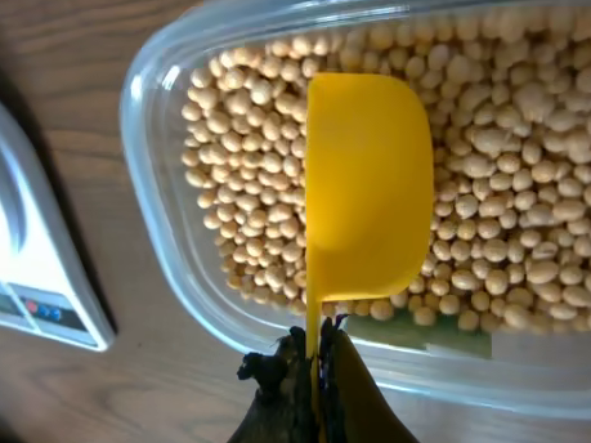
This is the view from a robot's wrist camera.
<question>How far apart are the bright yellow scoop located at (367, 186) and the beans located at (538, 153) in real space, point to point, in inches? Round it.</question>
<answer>2 in</answer>
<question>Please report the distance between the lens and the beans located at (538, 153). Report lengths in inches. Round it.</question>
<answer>5 in from the camera.</answer>
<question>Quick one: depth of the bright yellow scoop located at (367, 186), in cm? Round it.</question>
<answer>10 cm from the camera.</answer>
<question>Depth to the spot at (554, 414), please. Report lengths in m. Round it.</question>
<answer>Looks like 0.11 m.</answer>
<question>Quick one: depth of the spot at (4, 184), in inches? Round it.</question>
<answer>The depth is 10 in.</answer>
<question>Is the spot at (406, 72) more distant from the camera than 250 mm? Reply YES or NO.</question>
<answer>NO</answer>
